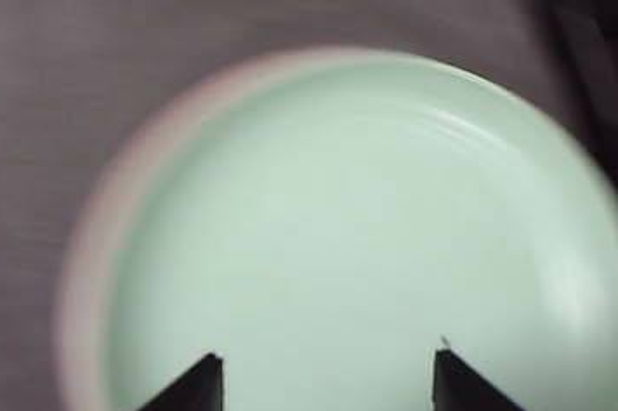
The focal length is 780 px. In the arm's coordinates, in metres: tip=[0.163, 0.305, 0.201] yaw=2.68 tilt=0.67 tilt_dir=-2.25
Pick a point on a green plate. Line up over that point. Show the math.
Green plate: pixel (337, 212)
Going straight down, the gripper lands at: (244, 400)
Error right in the picture ≈ 0.035 m
Error up in the picture ≈ 0.074 m
Picture right, in the arm's axes = (cos(yaw), sin(yaw)) = (cos(2.68), sin(2.68)) = (-0.895, 0.445)
Picture up, in the arm's axes = (-sin(yaw), cos(yaw)) = (-0.445, -0.895)
Move = error right · picture right + error up · picture up = 0.035 · (-0.895, 0.445) + 0.074 · (-0.445, -0.895) = (-0.064, -0.051) m
New position = tip + move = (0.163, 0.305) + (-0.064, -0.051) = (0.099, 0.254) m
Distance to move = √((-0.064)² + (-0.051)²) = 0.082 m
Lined up before moving (within 0.02 m)? 0.082 ≥ 0.02, so no
